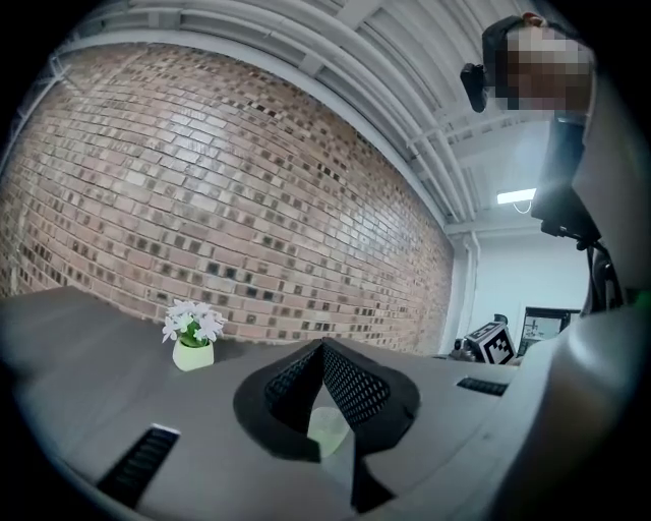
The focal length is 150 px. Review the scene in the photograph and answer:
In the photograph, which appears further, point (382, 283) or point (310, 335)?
point (382, 283)

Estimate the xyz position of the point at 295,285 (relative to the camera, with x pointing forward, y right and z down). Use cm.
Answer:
(76.8, -15.6, 13.6)

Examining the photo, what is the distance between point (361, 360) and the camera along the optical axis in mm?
67

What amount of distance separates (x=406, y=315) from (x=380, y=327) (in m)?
0.44

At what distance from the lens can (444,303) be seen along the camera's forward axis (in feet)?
7.35

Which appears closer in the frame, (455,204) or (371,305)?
(371,305)

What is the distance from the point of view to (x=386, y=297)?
119.7 cm

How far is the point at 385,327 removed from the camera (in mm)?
1202

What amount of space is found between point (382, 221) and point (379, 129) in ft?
3.54

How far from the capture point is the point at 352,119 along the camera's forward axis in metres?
1.04

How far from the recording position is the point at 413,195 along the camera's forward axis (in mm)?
1554

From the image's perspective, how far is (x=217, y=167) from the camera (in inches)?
21.80

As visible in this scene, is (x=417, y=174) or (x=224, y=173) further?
(x=417, y=174)

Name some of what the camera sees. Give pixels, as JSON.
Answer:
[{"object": "cup", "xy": [329, 430]}]

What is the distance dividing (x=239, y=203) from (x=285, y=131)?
52.6cm

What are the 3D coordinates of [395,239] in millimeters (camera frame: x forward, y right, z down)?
(1282, 609, -169)

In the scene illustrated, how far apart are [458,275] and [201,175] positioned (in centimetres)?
379.3

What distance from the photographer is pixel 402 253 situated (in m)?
1.35
